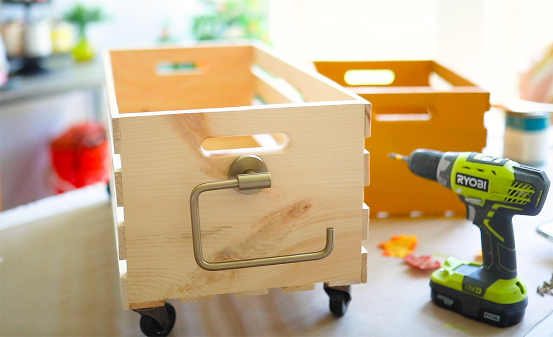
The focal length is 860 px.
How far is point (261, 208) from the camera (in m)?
1.111
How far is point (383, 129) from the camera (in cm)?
145.0
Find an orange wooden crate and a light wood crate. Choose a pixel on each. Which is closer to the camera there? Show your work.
Orange wooden crate: pixel (414, 130), depth ≈ 145.5 cm
Light wood crate: pixel (232, 218), depth ≈ 110.7 cm
Comparison: 110.7 < 145.5
Closer: light wood crate
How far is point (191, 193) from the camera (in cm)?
107.4
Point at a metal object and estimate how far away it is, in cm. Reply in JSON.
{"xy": [242, 186], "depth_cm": 106.8}
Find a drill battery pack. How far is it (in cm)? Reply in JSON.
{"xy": [473, 294], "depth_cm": 115.4}
